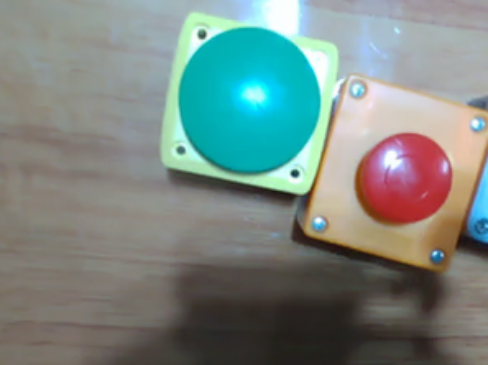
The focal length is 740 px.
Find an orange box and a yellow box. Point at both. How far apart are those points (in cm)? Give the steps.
Orange box: at (388, 204), depth ≈ 32.6 cm
Yellow box: at (290, 178), depth ≈ 34.2 cm
Offset in the image plane ≈ 4.5 cm
Depth offset = 34.2 - 32.6 = 1.6 cm
Distance = √(offset in the image plane² + depth offset²) = √(4.5² + 1.6²) = 4.8 cm
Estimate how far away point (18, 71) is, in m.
0.393
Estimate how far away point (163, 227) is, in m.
0.408
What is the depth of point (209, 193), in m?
0.407
